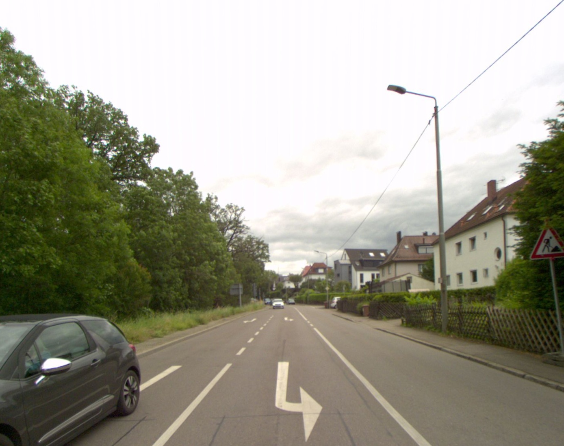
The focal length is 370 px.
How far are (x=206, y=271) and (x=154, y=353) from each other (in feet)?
77.5

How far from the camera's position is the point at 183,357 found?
10.6 metres

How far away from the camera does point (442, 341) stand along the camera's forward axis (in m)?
12.0

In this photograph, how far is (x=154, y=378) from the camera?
7603mm

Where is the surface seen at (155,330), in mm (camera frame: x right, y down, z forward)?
(-5399, 4561, 15113)

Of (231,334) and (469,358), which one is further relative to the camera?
(231,334)

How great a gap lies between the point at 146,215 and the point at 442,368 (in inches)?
1116

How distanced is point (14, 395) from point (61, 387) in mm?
410

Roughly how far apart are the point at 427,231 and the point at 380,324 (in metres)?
42.9

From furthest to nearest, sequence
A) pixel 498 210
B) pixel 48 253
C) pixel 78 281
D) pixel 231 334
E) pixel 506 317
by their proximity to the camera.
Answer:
pixel 498 210, pixel 78 281, pixel 231 334, pixel 48 253, pixel 506 317

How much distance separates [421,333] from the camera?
14.6 metres

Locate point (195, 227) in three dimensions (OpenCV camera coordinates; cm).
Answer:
(-806, 63, 3514)

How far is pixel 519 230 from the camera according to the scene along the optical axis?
9.08 meters

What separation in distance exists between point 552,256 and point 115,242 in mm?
17126

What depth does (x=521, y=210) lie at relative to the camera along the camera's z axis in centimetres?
814

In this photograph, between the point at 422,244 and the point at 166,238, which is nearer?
the point at 166,238

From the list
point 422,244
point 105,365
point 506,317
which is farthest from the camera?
point 422,244

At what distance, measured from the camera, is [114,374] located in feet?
14.6

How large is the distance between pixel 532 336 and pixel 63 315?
1935 centimetres

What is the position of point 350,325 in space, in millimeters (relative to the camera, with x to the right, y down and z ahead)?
(4137, 6123, 21462)

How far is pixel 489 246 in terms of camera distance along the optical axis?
29.3m

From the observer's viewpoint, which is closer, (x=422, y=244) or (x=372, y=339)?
(x=372, y=339)

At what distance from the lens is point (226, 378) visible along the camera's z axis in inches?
291
